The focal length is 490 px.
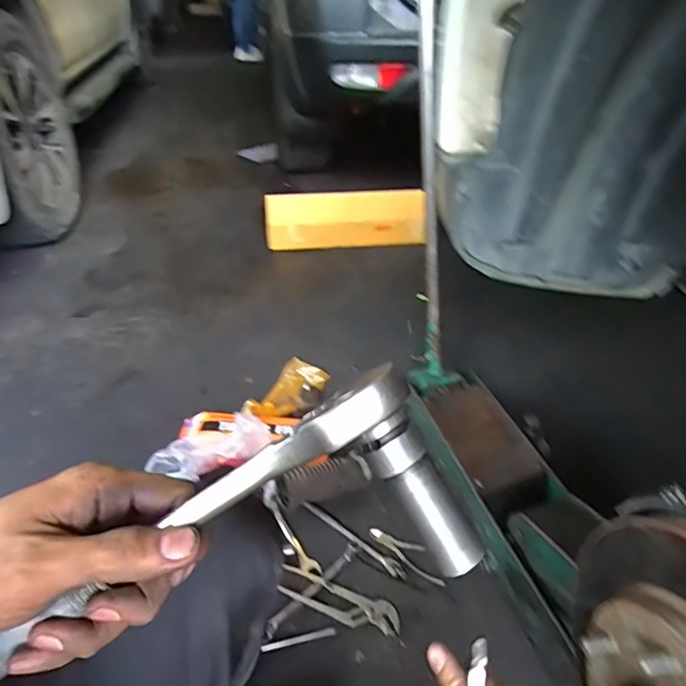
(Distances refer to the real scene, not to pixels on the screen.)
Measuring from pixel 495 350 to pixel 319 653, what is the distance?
0.883 m

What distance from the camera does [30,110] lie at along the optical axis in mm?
1705

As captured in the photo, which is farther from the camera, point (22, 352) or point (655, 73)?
point (22, 352)

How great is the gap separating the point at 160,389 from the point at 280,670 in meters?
0.786

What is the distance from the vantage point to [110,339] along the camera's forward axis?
1365 mm

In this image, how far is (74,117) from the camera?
2069 millimetres

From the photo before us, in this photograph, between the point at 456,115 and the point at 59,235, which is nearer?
the point at 456,115

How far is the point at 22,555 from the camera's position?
0.207 meters

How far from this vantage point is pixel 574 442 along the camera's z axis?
1571 millimetres

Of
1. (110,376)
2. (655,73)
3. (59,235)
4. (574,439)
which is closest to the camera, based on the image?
(655,73)

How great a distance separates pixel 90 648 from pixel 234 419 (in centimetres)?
81.3

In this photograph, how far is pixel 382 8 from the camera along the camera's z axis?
141.8cm

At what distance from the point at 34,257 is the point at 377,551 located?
4.997 ft

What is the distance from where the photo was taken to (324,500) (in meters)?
1.000

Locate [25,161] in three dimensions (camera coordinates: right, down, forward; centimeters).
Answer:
(-112.7, -64.2, 175.3)

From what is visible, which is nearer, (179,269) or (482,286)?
(482,286)

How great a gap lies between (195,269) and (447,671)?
1.582 meters

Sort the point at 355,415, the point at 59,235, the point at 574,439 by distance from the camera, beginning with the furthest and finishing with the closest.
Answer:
the point at 59,235 → the point at 574,439 → the point at 355,415

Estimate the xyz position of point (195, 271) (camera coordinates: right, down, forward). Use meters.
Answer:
(-0.514, -0.249, 1.726)

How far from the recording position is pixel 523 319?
134.5 cm

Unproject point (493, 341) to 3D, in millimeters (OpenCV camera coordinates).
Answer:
(415, -5, 1367)

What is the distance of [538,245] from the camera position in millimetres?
582

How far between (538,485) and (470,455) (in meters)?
0.128
